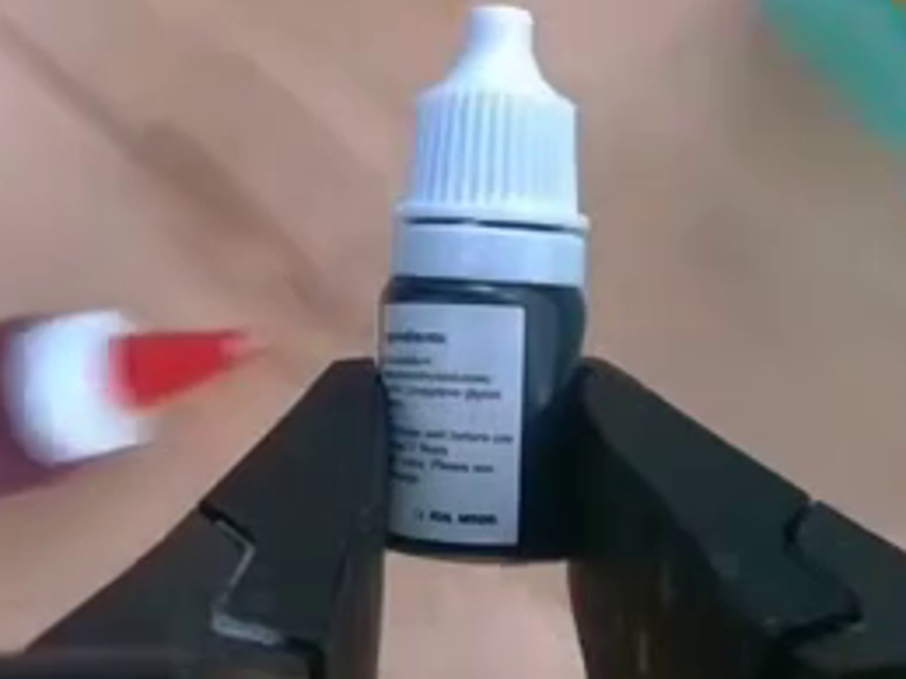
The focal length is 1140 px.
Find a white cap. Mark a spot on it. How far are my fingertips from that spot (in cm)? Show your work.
Where the fingertips would meet: pixel (496, 427), depth ≈ 10.9 cm
White cap: pixel (494, 201), depth ≈ 9.9 cm
Forward = object depth - fingertip depth = 9.9 - 10.9 = -1.0 cm
Right of the fingertips ≈ -0.1 cm
Down from the fingertips ≈ -2.1 cm
Straight-line distance = √(forward² + right² + down²) = √((-1.0)² + (-0.1)² + (-2.1)²) = 2.3 cm
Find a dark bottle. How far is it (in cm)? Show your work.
Location: (484, 288)
Edges: (390, 283), (582, 283)
Size in pixels = 582 - 390 = 192 px
True size ≈ 1.7 cm
Distance = focal length × true size / size in pixels = 1140 × 1.7 / 192 = 10.1 cm
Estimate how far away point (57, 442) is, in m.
0.220
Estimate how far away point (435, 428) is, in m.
0.096
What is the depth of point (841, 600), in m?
0.064
